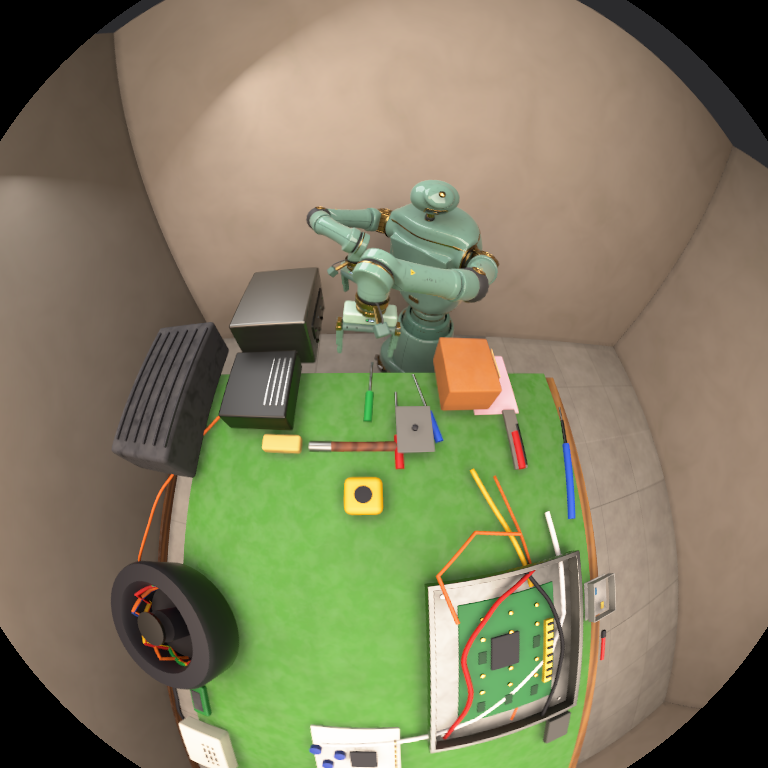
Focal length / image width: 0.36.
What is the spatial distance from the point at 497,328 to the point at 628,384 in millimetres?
1595

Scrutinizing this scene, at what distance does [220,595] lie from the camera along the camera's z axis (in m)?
0.519

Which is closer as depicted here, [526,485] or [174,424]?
[174,424]

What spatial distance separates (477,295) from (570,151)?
1301 millimetres

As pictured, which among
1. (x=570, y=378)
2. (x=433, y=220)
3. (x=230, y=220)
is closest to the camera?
(x=433, y=220)

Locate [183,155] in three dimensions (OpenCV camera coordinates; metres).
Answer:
(-1.051, -1.197, 0.790)

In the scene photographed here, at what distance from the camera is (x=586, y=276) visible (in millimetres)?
1550

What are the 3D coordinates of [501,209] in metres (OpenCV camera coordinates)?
(0.661, -0.982, 1.225)

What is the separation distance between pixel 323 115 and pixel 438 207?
804 millimetres

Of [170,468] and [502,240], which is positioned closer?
[170,468]

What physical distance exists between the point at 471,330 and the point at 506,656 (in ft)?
6.817

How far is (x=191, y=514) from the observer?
0.665m

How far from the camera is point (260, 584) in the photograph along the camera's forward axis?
1.906ft

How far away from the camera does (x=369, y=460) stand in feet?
2.666

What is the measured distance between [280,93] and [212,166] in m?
0.522

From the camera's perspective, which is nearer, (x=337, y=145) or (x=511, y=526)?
(x=511, y=526)

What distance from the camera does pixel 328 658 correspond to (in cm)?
47.3

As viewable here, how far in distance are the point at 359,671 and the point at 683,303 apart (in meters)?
3.103

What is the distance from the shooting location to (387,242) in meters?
1.444

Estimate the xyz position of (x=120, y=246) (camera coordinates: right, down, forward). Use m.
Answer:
(-1.389, -0.725, 0.826)

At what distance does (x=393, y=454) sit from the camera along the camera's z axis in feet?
2.710

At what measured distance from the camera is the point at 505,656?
0.444 metres

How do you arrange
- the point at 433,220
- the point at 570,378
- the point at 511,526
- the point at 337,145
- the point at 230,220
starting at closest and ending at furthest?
the point at 511,526 < the point at 433,220 < the point at 337,145 < the point at 230,220 < the point at 570,378
